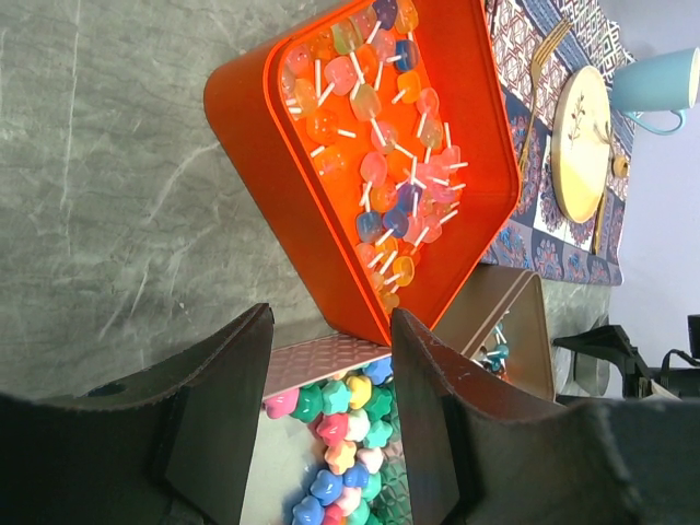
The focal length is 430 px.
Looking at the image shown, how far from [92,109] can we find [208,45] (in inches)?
2.58

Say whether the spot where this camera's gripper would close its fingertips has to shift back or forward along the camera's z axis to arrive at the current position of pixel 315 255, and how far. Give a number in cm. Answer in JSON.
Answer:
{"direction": "forward", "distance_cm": 8.5}

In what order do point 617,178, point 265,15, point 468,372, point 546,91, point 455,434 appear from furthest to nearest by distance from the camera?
point 617,178, point 546,91, point 265,15, point 468,372, point 455,434

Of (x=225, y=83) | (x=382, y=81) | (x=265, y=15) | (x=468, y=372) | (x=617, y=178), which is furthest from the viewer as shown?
(x=617, y=178)

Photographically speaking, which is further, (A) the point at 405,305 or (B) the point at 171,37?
(A) the point at 405,305

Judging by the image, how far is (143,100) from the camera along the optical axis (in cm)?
19.0

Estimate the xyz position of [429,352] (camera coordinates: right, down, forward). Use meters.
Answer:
(0.019, 0.021, 0.100)

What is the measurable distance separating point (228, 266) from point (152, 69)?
0.327 feet

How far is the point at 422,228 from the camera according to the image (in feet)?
1.082

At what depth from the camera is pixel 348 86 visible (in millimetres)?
265

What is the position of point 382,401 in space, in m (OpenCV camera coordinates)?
(0.024, 0.097, 0.305)

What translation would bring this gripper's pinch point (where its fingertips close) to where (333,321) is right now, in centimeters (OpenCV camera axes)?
(-0.4, 1.9, 12.9)

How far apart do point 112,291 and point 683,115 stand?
2.601 ft

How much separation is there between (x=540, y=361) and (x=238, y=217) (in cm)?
36.1

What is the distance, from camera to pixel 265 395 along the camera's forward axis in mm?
197

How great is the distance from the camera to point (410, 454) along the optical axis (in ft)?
0.328

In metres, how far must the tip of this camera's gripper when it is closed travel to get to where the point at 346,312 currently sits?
0.108

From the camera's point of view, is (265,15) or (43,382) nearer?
(43,382)

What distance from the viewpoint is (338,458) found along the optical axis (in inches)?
11.17

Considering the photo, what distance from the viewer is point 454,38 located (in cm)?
29.5

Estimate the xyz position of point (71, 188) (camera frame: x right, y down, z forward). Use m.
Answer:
(-0.114, -0.031, 0.174)

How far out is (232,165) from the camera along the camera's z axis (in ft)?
0.737

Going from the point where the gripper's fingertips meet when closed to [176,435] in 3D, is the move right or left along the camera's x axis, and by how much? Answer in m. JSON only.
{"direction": "left", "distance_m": 0.021}

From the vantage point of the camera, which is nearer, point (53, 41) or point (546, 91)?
point (53, 41)

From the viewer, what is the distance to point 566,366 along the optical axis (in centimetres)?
66.9

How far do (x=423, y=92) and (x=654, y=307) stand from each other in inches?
29.81
